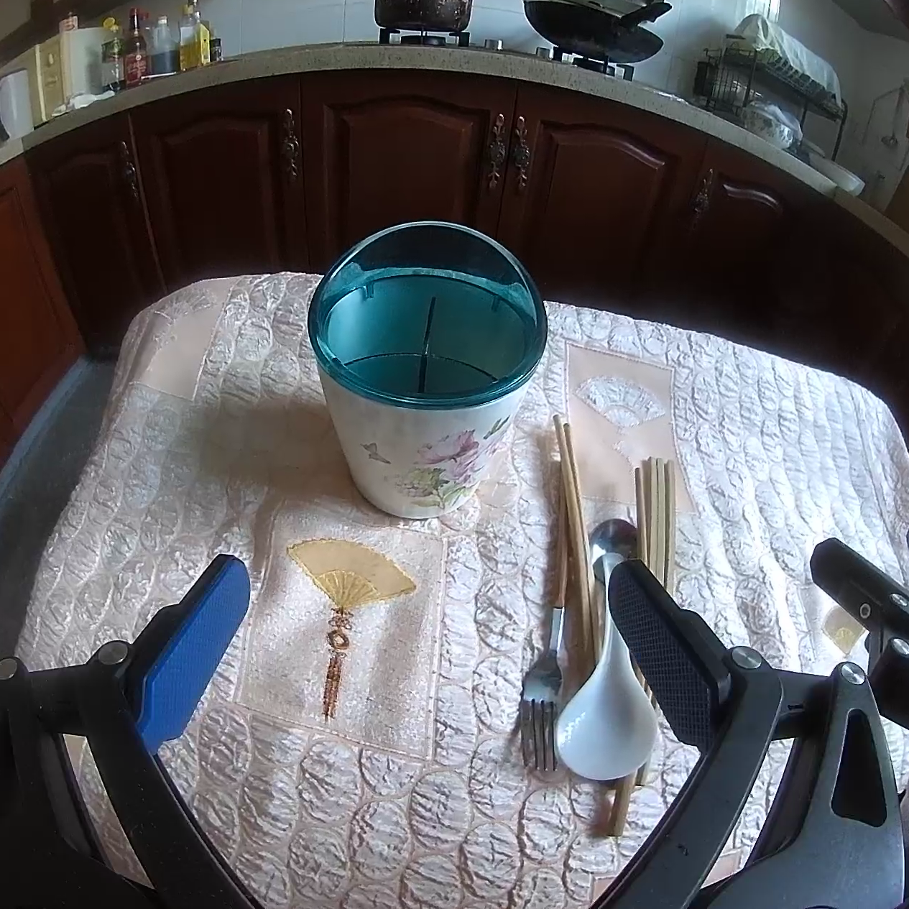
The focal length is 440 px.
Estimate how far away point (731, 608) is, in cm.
23.7
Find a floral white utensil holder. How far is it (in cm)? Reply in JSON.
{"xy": [427, 399], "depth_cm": 18.4}
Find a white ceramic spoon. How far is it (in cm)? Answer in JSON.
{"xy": [607, 716], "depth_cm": 18.7}
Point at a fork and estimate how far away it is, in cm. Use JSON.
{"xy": [542, 701], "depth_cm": 20.2}
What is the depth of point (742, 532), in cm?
27.5
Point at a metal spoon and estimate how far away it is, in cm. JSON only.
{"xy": [614, 540], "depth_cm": 26.1}
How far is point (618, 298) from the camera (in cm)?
91.3
